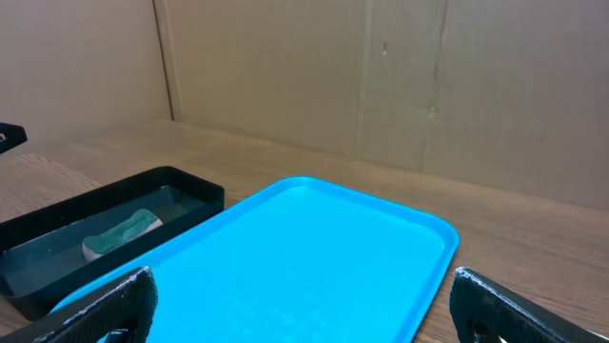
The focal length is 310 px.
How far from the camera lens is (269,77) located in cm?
76.0

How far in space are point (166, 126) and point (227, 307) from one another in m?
0.808

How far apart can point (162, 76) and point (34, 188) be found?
55.2cm

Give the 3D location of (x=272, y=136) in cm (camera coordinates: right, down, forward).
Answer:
(-7.7, -8.9, 81.9)

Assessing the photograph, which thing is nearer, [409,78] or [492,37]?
[492,37]

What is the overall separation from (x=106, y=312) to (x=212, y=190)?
0.420m

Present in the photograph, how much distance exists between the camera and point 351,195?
506 mm

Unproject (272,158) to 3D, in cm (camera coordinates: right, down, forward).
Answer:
(-6.6, -2.7, 70.0)

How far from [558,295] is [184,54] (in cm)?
98.5

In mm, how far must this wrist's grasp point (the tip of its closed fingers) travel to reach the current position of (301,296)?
251

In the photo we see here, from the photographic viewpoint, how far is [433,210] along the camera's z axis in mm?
484

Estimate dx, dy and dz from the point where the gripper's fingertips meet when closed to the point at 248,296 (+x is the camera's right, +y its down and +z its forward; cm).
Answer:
(-5.6, 10.0, 23.3)

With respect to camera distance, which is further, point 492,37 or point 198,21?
point 198,21

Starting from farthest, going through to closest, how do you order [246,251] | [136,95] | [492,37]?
[136,95] → [492,37] → [246,251]

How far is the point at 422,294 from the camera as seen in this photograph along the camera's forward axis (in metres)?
0.319

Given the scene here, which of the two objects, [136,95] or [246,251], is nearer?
[246,251]

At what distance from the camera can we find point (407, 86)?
57.6cm

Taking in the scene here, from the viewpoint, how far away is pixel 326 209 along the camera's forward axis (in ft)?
1.600

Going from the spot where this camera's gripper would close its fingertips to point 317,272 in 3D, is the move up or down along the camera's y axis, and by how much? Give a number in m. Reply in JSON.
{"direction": "down", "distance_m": 0.084}

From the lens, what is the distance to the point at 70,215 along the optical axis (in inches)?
18.05

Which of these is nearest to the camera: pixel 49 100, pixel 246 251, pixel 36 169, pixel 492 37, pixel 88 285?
pixel 88 285

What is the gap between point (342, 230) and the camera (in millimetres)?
435

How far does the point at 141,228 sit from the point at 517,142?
0.593 metres

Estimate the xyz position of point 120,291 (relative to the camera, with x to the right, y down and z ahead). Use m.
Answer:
(-0.046, 0.030, 0.077)

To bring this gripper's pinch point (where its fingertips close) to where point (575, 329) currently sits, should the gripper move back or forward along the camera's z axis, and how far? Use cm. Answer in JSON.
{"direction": "back", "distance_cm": 3.6}

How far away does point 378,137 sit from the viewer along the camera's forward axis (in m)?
0.645

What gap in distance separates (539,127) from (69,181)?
852 millimetres
